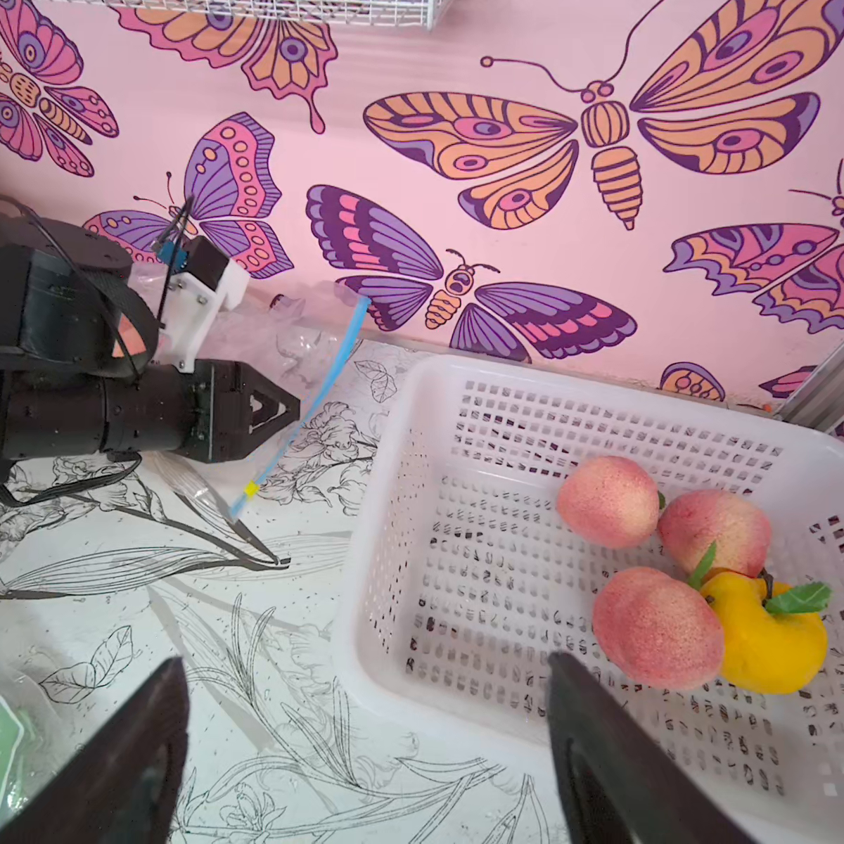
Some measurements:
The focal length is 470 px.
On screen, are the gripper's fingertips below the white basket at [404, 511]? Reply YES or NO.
YES
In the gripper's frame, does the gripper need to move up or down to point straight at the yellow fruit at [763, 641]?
down
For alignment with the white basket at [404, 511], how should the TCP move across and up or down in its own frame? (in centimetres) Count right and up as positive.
(2.7, -14.0)
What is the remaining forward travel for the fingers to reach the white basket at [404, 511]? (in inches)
9.3
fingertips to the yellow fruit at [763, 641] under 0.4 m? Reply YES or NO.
YES
